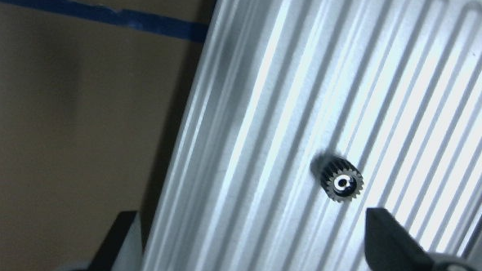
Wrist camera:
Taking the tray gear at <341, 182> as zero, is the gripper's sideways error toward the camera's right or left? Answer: left
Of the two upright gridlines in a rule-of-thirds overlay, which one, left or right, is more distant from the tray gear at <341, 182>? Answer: left
